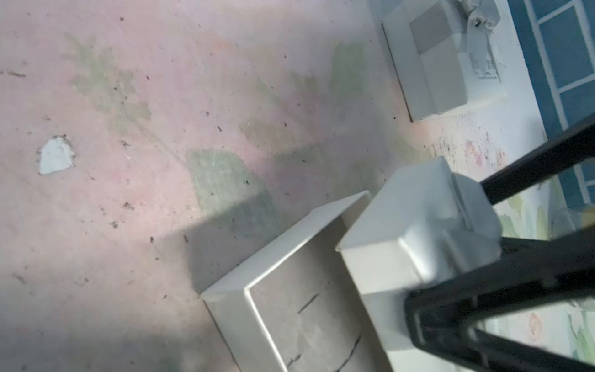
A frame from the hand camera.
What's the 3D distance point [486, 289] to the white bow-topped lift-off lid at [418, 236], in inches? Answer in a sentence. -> The straight-line distance between point [486, 289] and the white bow-topped lift-off lid at [418, 236] is 0.8 inches.
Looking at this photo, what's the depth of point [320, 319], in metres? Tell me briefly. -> The distance between the lens and point [320, 319] is 0.114 metres.
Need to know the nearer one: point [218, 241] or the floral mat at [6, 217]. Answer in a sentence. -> From the camera's viewpoint, the closer of point [218, 241] and the floral mat at [6, 217] is the floral mat at [6, 217].
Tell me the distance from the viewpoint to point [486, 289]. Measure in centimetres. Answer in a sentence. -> The estimated depth of point [486, 289] from the camera is 8.3 centimetres.
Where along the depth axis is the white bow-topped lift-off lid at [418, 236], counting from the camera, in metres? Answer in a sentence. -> The white bow-topped lift-off lid at [418, 236] has a depth from the camera of 0.091 metres.
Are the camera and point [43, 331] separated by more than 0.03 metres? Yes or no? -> yes
